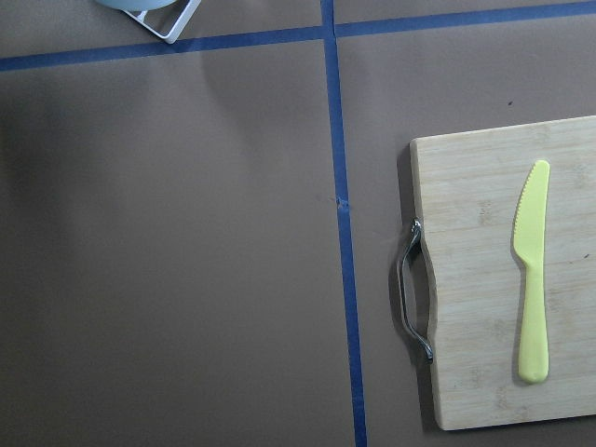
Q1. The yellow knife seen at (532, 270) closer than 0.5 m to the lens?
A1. yes

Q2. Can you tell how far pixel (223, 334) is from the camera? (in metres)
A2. 0.352

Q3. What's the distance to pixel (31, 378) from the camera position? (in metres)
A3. 0.354

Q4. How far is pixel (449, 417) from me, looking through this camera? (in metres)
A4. 0.344

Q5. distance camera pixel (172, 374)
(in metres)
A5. 0.354

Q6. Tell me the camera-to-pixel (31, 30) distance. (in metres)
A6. 0.331

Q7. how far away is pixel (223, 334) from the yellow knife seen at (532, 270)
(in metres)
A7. 0.247

